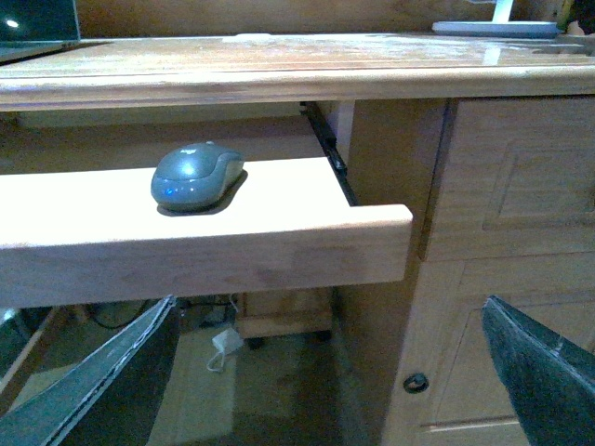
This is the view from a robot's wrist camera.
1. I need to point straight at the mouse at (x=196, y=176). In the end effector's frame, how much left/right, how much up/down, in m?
It's 0.076 metres left and 0.024 metres down.
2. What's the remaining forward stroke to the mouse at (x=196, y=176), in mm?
Something like 155 millimetres.
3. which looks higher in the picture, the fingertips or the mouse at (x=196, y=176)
The mouse at (x=196, y=176) is higher in the picture.
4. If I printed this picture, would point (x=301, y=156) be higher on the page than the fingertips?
Yes.
